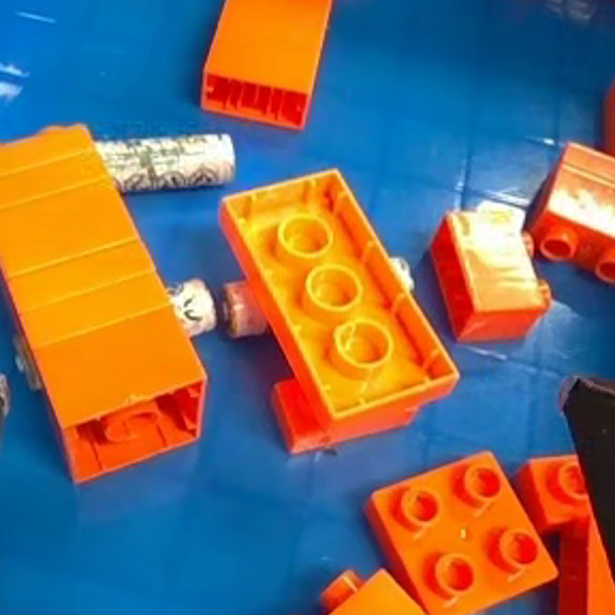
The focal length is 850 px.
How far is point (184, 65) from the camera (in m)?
0.233
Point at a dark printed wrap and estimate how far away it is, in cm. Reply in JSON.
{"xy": [163, 163], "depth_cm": 20.1}
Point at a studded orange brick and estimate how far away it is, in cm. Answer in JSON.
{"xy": [338, 300], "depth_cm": 17.5}
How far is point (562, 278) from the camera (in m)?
0.204
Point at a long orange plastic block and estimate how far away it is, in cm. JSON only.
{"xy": [82, 293], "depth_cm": 16.3}
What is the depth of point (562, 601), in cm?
16.0
